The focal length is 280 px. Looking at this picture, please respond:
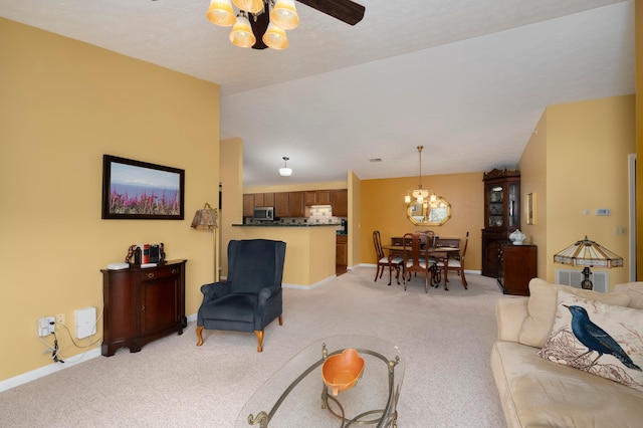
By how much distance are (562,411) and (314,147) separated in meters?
5.18

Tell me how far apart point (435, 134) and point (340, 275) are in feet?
11.2

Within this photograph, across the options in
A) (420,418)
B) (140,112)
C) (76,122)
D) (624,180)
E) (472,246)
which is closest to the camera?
(420,418)

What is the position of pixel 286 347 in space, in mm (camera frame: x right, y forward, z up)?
(-326, 2643, -1250)

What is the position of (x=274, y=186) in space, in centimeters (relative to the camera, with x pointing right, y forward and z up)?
(-138, 828, 81)

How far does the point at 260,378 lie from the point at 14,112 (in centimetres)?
267

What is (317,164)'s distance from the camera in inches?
259

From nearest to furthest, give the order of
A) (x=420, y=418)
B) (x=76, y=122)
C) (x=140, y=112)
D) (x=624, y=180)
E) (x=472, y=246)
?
(x=420, y=418) → (x=76, y=122) → (x=140, y=112) → (x=624, y=180) → (x=472, y=246)

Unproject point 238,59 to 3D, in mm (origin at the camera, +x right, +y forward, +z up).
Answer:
(-857, 2908, 1594)

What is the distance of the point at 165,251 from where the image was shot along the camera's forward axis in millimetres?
3020

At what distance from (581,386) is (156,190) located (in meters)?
3.47

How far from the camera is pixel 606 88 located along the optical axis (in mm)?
3260

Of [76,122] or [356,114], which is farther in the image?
[356,114]

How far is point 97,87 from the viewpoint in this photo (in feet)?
8.23

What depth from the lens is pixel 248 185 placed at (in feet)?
27.8

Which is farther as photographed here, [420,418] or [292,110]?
[292,110]

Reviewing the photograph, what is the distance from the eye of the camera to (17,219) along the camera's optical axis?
2.08 m

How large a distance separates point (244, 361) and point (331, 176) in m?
5.51

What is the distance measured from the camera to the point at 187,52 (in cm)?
274

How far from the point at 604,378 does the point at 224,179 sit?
529cm

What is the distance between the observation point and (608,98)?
11.2 ft

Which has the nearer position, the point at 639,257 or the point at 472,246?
the point at 639,257

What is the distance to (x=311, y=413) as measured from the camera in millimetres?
1529
